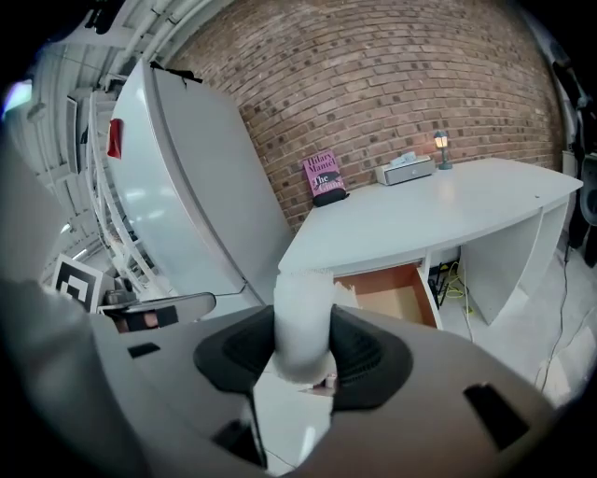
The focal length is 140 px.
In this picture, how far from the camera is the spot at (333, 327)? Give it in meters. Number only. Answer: 0.095
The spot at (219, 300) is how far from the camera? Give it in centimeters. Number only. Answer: 42.2
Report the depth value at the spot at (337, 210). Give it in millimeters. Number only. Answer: 520
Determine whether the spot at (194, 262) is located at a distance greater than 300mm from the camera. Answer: Yes
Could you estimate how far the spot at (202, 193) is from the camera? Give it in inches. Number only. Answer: 13.2
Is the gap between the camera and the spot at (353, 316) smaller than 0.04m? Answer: No
